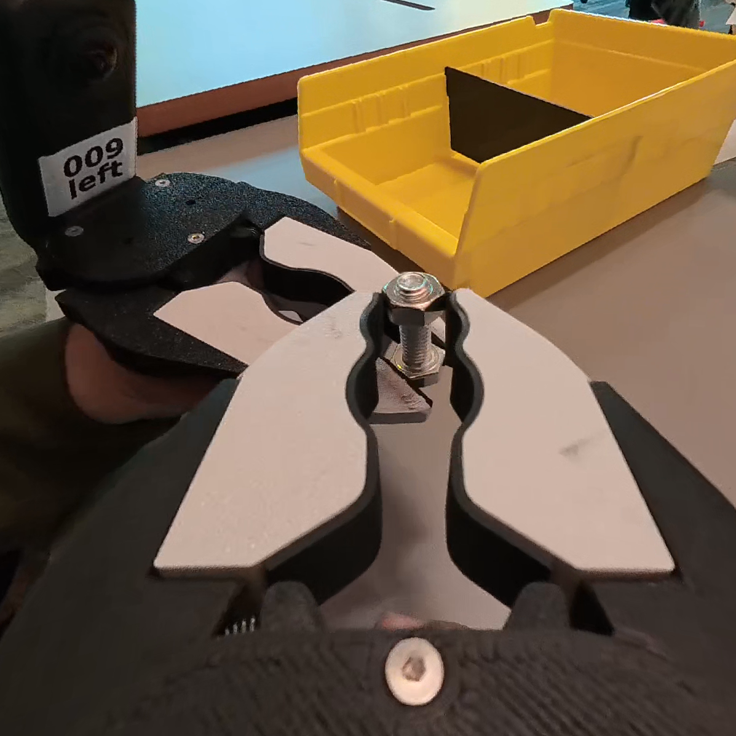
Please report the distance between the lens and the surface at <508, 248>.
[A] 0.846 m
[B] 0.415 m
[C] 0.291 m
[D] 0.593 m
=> C
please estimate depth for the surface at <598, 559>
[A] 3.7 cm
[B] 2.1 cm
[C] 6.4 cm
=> C
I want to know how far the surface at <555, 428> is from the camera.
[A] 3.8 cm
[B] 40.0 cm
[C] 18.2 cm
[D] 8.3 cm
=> D
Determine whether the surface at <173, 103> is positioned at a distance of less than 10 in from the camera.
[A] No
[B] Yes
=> A
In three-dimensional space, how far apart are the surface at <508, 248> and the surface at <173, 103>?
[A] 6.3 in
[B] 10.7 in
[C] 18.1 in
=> C
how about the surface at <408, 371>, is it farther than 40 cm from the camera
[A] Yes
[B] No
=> B
